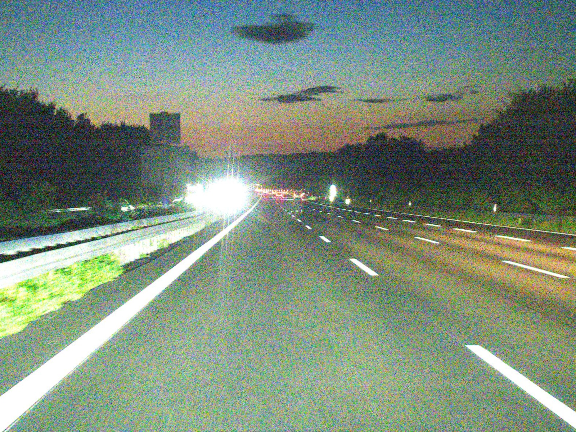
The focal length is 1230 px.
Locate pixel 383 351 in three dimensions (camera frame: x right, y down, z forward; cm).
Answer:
(96, 135, 1238)

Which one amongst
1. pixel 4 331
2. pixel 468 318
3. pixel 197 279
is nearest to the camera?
pixel 4 331

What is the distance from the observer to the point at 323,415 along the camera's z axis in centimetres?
881

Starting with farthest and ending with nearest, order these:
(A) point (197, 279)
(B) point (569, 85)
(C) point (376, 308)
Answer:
(B) point (569, 85) → (A) point (197, 279) → (C) point (376, 308)

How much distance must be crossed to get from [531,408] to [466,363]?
242cm

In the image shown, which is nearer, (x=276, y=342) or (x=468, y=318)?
(x=276, y=342)

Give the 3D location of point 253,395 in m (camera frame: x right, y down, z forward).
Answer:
(-0.27, 1.38, 9.56)

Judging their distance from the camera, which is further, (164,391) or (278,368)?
(278,368)

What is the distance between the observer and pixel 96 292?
18895 mm

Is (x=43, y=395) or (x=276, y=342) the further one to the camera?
(x=276, y=342)

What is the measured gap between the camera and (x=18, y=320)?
13559 millimetres

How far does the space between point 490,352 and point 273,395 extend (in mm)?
3451

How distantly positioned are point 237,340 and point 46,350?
7.21ft

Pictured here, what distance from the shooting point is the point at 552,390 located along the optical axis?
10019 millimetres

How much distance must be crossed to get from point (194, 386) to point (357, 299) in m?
8.71

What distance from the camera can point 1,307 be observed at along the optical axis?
45.4ft

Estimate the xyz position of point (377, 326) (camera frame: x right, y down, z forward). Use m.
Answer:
(1.06, 1.29, 14.55)

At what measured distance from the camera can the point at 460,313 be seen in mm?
16196

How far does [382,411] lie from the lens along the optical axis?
891 centimetres

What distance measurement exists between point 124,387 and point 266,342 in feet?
10.8

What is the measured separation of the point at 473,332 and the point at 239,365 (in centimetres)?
378

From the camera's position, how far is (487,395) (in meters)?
9.61

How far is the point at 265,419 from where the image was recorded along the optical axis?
28.1ft
